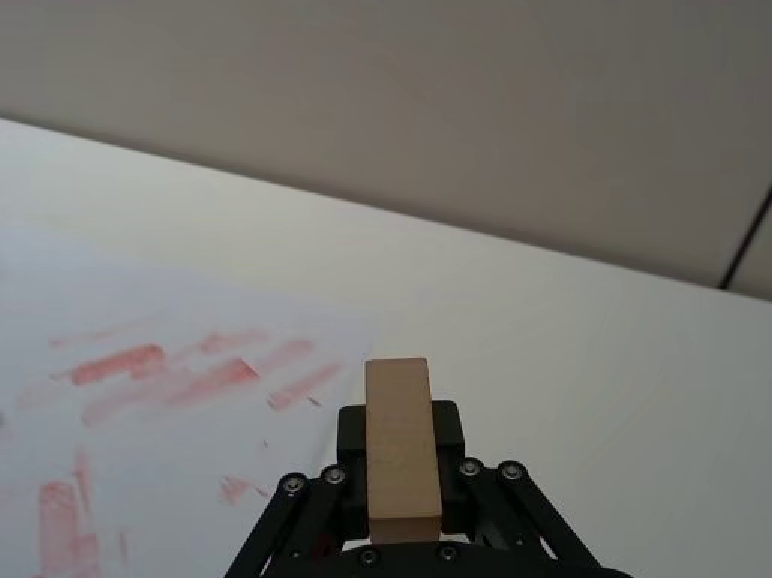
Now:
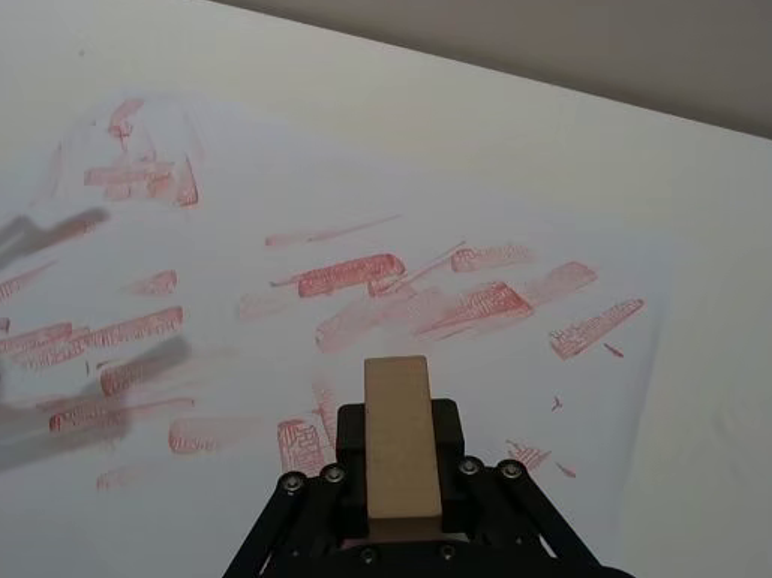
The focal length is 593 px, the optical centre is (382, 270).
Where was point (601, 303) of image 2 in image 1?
[311, 367]
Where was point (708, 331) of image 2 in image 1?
hidden
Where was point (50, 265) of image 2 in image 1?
out of view
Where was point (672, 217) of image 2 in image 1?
[374, 299]
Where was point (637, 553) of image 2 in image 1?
hidden
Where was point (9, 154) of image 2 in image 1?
out of view
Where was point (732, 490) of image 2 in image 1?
hidden
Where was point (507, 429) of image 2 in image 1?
[225, 468]
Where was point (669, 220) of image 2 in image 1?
[372, 301]
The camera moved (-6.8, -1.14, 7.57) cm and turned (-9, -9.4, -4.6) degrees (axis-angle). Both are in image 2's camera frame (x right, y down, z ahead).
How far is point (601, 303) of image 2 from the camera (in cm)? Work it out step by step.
Match in image 1: (311, 367)
Lens distortion: small
Corrected for the turn = (311, 367) rotated by (9, 9.4, 4.6) degrees = (405, 271)
Parallax in x = 405 - 601 = -196 px
Pixels from centre = 405 - 382 = 23 px
Depth = (focal length × move right - pixels from centre × move ahead) / parallax = (593 × (-6.8) - 23 × 7.57) / (-196) = (-4032.4 - 174.11) / (-196) = -4206.51 / (-196) = 21.5 cm
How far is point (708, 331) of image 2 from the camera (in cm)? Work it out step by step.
Match in image 1: hidden, so can't triangulate
Depth ≈ 20.5 cm
